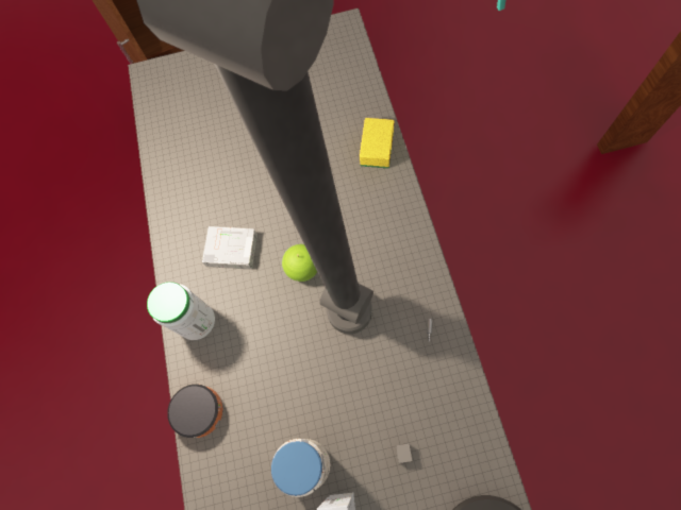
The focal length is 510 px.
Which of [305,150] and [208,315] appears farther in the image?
[208,315]

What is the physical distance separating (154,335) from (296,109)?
5.823ft

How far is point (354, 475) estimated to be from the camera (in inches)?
32.42

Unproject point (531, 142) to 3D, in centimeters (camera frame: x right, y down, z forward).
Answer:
(76.8, -45.1, 206.5)

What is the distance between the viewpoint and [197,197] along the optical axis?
1.017 m

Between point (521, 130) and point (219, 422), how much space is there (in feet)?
5.688

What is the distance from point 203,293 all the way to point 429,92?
1579 mm

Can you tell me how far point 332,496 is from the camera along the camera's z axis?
30.97 inches

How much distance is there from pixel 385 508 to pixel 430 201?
1375 millimetres

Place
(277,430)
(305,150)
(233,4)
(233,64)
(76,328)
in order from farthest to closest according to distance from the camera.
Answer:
(76,328), (277,430), (305,150), (233,64), (233,4)

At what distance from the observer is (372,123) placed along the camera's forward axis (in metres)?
1.004

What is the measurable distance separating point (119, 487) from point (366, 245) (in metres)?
1.355

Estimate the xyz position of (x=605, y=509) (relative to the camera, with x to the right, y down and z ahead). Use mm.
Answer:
(829, 796, 1604)

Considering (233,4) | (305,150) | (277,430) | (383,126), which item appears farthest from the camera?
(383,126)

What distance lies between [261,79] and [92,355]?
1.926m

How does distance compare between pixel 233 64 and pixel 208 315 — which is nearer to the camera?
pixel 233 64

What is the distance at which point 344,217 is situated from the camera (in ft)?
3.218

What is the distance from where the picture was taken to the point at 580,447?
1.669m

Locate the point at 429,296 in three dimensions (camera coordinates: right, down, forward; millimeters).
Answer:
(159, 75, 916)

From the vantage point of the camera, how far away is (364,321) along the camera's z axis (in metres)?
0.873

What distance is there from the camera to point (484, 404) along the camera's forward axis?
33.38 inches

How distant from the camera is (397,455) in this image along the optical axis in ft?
2.704

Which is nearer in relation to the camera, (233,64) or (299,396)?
(233,64)
